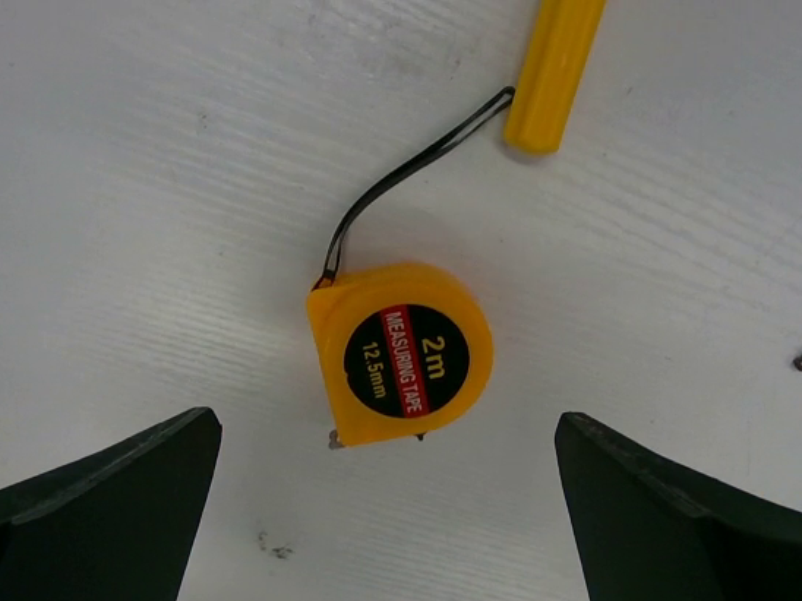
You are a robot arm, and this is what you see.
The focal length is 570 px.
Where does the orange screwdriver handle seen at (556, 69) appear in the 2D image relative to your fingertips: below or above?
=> above
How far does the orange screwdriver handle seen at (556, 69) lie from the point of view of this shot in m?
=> 0.155 m
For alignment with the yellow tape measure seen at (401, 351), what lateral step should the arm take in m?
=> right: 0.004 m
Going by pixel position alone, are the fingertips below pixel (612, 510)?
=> no
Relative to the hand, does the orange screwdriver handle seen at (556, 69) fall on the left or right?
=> right
